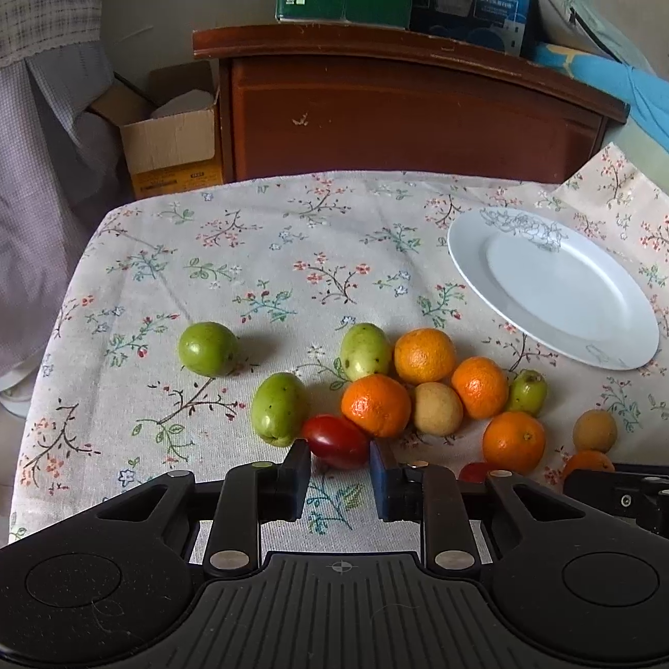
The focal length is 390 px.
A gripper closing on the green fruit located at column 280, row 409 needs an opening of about 1.0 in.
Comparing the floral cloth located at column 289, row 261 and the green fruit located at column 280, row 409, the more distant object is the floral cloth.
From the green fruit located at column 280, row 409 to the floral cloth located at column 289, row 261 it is 5.6 in.
